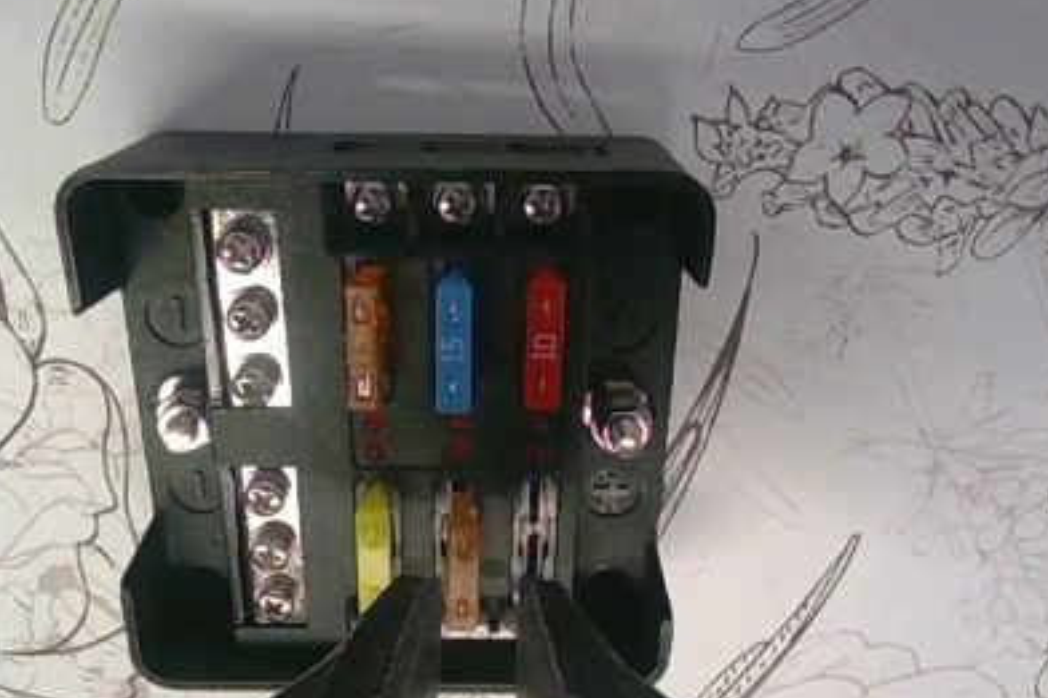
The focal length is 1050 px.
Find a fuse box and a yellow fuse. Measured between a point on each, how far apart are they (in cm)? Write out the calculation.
Fuse box: pixel (405, 338), depth: about 15.4 cm
Yellow fuse: pixel (372, 517), depth: about 16.4 cm
Offset across the image: about 2.7 cm
Depth offset = 16.4 - 15.4 = 1.0 cm
Total distance = sqrt(offset across the image^2 + depth offset^2) = sqrt(2.7^2 + 1.0^2) = 2.9 cm
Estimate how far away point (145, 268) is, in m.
0.15
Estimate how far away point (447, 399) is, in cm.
15.4
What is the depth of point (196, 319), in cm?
15.6
